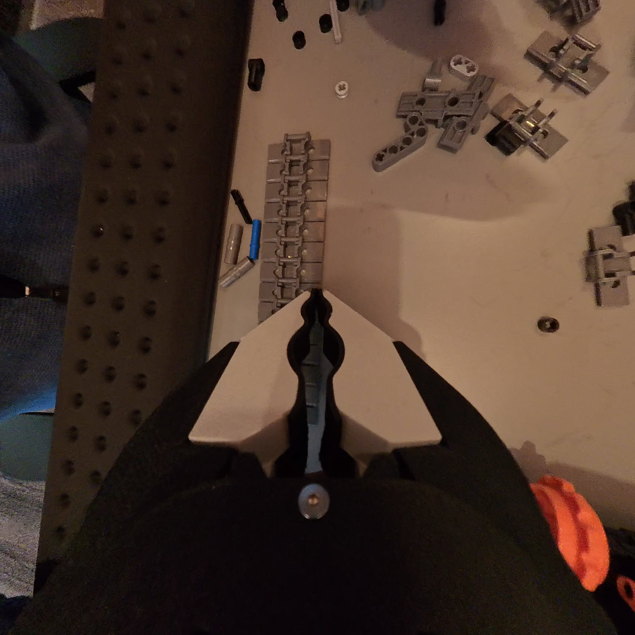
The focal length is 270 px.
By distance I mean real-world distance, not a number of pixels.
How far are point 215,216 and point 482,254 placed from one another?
6.01 inches

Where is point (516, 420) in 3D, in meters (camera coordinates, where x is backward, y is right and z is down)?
(-0.136, 0.102, 0.053)

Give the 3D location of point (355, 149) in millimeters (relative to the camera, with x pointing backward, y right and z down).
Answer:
(-155, 22, -97)

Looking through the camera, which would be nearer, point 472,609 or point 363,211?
point 472,609

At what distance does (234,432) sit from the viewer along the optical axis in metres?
0.065

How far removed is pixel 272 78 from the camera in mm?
166

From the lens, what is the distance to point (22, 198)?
0.189m

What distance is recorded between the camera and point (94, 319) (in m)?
0.165

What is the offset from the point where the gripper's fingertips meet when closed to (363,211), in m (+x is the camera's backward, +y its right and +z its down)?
(-0.001, 0.026, -0.046)

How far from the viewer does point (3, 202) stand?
0.182m

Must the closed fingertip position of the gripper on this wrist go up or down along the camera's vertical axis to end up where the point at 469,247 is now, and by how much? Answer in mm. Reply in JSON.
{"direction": "up", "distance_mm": 22}

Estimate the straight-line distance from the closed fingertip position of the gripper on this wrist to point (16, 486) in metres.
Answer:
1.894

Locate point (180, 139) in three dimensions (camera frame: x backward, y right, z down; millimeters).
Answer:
(-154, -79, -103)

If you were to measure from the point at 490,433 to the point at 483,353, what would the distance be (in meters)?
0.087

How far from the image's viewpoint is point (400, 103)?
0.474ft

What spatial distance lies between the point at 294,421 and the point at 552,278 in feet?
0.483

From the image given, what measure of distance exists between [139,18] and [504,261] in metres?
0.256

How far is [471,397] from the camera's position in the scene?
0.141 meters

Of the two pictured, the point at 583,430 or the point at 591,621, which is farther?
the point at 583,430

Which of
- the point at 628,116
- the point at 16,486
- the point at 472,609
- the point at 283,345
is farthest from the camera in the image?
the point at 16,486

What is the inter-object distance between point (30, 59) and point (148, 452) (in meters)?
0.355

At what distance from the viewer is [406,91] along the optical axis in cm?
14.9

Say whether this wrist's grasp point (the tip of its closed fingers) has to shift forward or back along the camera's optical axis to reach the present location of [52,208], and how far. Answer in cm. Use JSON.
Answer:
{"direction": "forward", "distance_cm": 5.0}

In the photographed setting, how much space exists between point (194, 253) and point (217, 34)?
127mm

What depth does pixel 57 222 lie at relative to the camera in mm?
205

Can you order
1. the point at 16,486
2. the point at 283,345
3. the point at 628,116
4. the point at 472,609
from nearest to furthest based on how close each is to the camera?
the point at 472,609
the point at 283,345
the point at 628,116
the point at 16,486

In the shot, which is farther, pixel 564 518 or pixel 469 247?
pixel 469 247
